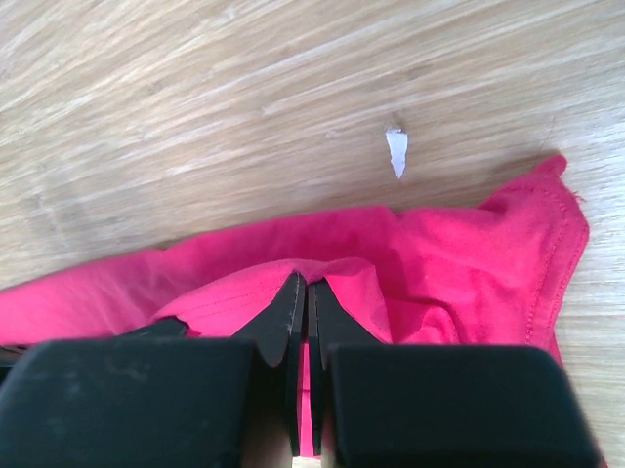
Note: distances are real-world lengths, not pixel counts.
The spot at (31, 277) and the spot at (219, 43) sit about 33.0 centimeters from each other.
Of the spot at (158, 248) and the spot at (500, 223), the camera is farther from the spot at (158, 248).
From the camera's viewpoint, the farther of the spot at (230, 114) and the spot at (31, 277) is the spot at (31, 277).
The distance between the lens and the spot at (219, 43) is 20.1 centimeters.
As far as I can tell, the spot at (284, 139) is 20.7 centimeters from the camera.
